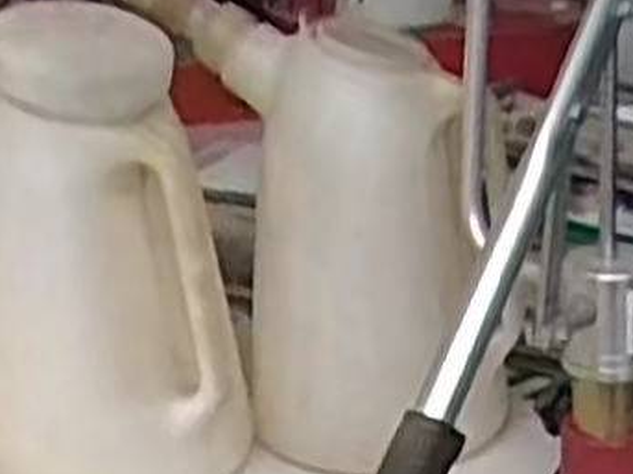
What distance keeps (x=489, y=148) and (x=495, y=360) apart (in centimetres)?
16.1

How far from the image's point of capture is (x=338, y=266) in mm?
849

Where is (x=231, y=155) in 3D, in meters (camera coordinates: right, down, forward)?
(-0.106, -0.102, 1.698)

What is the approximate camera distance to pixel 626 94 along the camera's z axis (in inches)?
92.39

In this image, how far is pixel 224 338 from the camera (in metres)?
0.829

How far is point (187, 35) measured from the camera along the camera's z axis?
89.4 cm

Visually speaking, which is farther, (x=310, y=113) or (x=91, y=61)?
(x=310, y=113)

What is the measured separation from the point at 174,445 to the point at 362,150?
220 millimetres

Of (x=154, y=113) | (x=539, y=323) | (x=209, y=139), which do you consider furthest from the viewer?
(x=209, y=139)

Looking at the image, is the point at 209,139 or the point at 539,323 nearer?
the point at 539,323

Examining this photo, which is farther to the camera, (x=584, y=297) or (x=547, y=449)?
(x=547, y=449)

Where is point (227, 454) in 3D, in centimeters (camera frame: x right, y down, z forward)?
(-5.6, 13.8, 84.6)

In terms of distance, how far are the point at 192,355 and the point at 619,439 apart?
266mm

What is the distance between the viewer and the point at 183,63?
2.991ft

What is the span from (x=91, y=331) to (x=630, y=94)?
1747mm

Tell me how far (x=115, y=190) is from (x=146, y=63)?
8.1 cm

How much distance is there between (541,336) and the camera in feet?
2.425

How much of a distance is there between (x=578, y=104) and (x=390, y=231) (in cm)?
20.4

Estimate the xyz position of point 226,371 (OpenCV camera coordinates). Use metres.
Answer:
(-0.056, 0.084, 0.832)

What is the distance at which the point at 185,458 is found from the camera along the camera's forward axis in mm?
838

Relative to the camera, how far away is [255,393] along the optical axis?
929 millimetres

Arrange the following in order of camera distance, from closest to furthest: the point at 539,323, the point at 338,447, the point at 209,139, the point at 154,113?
the point at 539,323 < the point at 154,113 < the point at 338,447 < the point at 209,139

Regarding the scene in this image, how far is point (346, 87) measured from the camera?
0.844 meters
